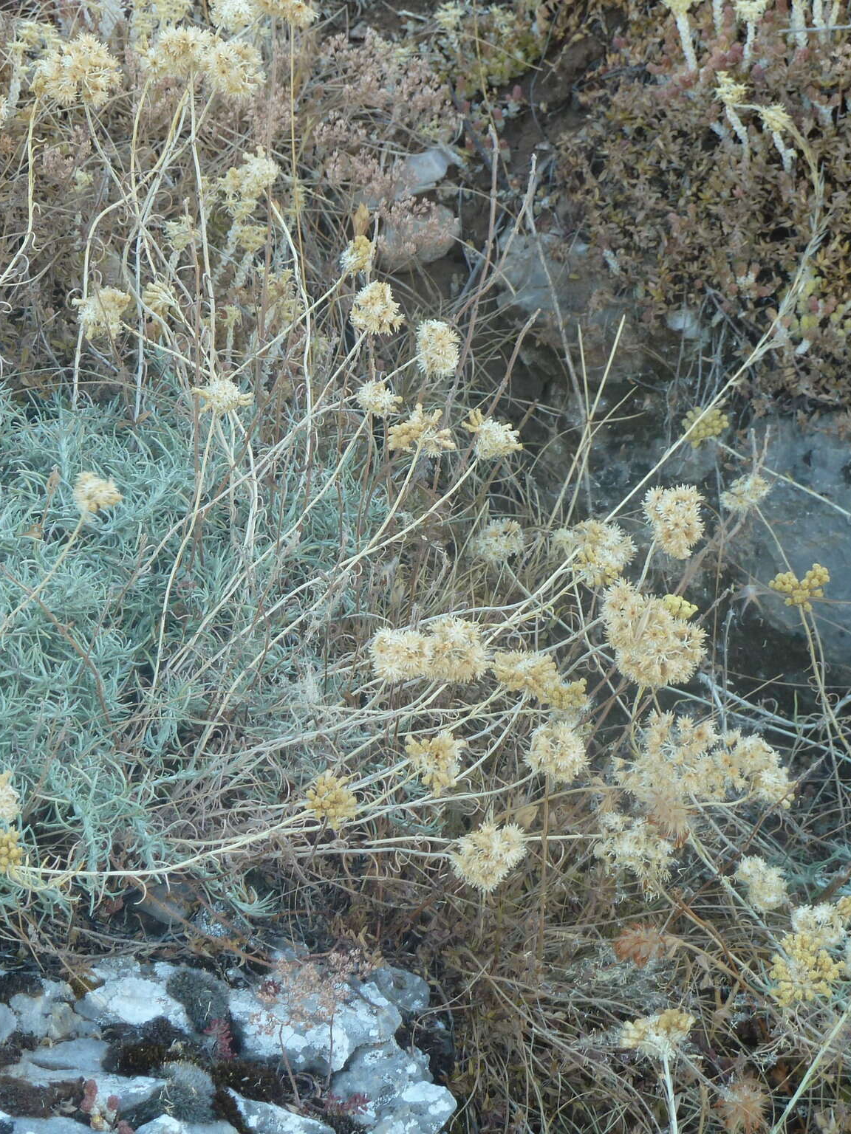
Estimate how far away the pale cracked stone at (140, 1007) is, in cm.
238.7
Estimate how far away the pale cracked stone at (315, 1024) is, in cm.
242.6
